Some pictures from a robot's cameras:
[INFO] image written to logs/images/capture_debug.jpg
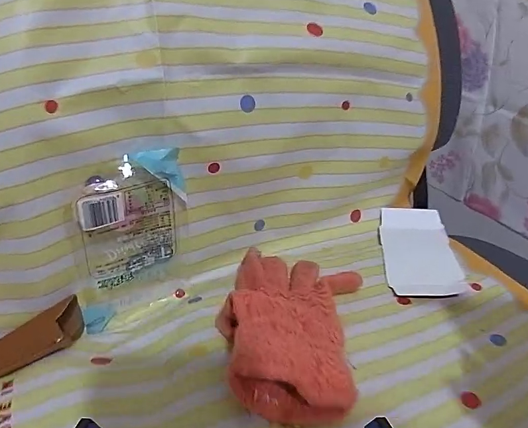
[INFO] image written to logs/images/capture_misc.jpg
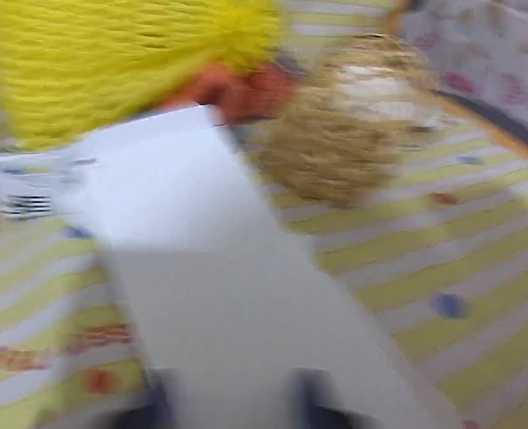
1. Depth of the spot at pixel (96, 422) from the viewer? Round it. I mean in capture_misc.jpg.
10 cm
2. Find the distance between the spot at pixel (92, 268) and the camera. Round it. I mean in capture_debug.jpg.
30 cm
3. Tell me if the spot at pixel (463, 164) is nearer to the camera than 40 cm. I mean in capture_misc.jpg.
yep
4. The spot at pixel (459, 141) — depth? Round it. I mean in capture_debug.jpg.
65 cm
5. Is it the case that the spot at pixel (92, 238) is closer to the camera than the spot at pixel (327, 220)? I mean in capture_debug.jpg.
yep
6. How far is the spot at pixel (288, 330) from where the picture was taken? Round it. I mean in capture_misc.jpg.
13 cm
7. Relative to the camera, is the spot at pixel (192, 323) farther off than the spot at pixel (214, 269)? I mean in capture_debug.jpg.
nope
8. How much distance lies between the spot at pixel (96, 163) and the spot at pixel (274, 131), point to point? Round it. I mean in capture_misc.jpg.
10 cm
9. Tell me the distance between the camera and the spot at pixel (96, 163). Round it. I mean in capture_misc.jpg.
17 cm
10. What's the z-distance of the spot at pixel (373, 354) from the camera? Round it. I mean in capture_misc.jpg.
13 cm
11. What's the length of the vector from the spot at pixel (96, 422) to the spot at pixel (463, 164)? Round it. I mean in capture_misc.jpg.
30 cm
